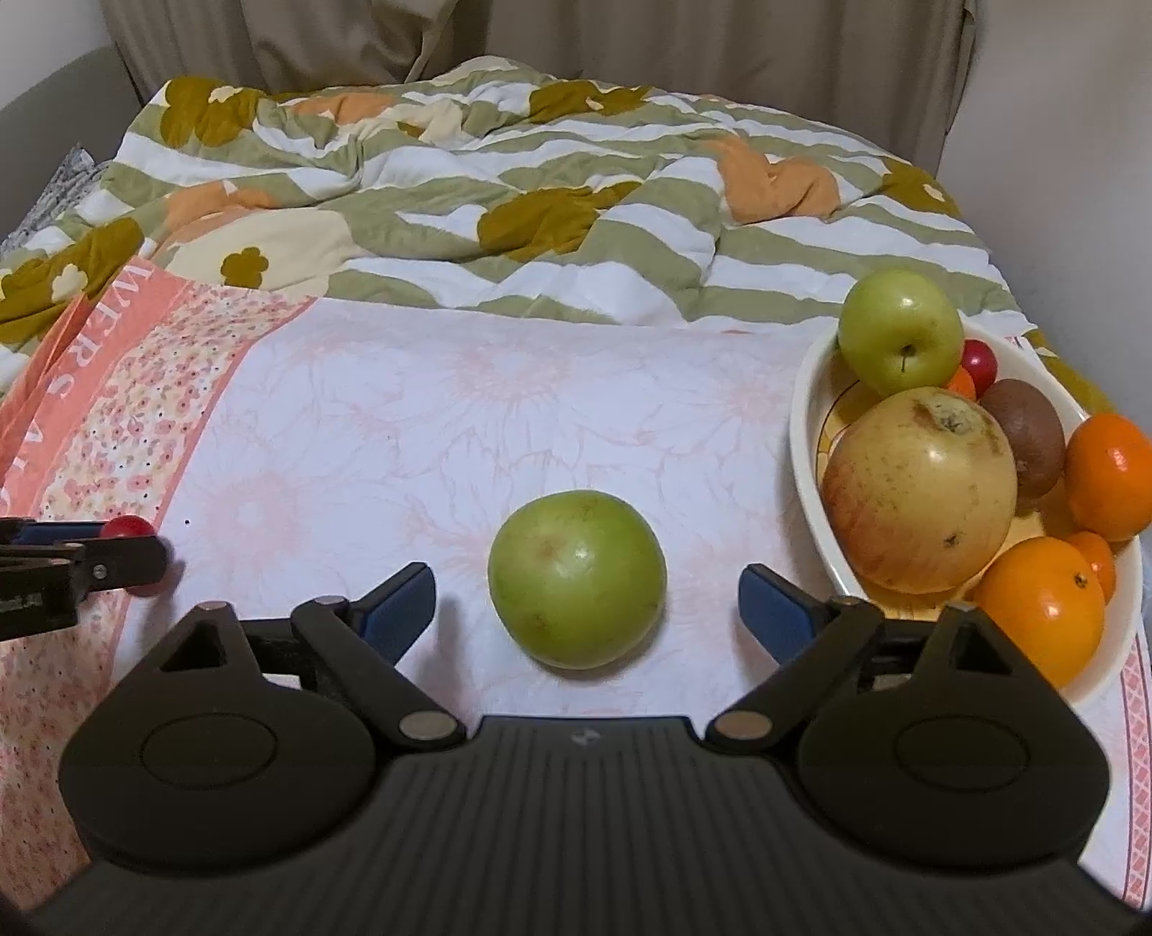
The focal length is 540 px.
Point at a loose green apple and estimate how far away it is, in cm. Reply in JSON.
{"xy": [577, 578], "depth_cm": 13.6}
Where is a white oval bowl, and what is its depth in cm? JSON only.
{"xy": [811, 461], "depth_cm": 16.9}
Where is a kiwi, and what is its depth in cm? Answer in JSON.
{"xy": [1027, 433], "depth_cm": 17.0}
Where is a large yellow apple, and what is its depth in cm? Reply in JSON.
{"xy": [922, 487], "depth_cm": 13.6}
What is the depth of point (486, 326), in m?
0.272
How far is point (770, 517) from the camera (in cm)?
19.4
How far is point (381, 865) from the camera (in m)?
0.034
